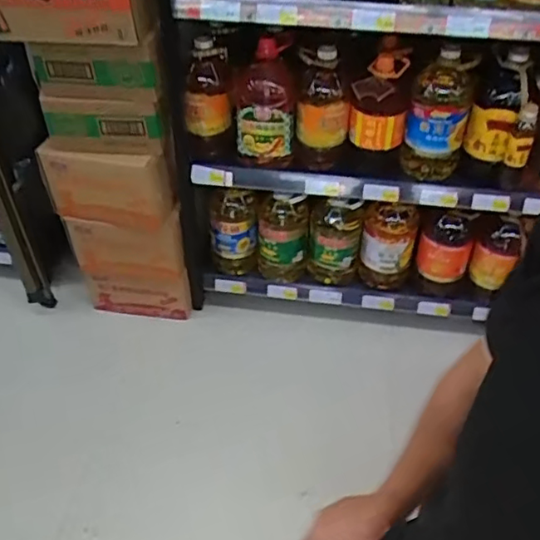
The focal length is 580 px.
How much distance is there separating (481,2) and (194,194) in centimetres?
86.0

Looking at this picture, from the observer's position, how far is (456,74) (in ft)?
4.30

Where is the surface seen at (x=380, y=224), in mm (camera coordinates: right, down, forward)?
(310, -127, 1631)

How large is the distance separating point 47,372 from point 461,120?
152.7 centimetres

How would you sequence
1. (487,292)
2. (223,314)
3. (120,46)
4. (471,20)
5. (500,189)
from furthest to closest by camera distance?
(223,314) → (487,292) → (500,189) → (120,46) → (471,20)

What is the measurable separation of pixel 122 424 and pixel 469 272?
1283 mm

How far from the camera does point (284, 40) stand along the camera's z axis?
1.37 meters

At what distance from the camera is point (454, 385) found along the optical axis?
537 mm

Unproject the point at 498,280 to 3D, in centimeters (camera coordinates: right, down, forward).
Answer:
(64.0, 2.9, 163.2)

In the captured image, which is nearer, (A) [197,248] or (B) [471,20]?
(B) [471,20]

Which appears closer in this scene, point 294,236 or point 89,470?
point 294,236

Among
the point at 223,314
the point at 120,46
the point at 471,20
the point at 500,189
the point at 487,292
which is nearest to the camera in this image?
the point at 471,20

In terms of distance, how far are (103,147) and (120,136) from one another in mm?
55

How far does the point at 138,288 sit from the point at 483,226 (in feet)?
3.37

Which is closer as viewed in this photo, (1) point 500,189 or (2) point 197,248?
(1) point 500,189

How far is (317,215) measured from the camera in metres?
1.64

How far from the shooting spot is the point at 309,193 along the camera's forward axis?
5.141ft

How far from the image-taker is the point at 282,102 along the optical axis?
145.3 centimetres

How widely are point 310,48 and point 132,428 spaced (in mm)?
1406

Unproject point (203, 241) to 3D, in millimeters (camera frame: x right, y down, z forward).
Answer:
(-203, -87, 1777)

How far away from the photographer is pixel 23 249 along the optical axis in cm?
166.3

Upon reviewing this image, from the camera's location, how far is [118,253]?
5.672ft

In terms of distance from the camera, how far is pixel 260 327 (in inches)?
81.17
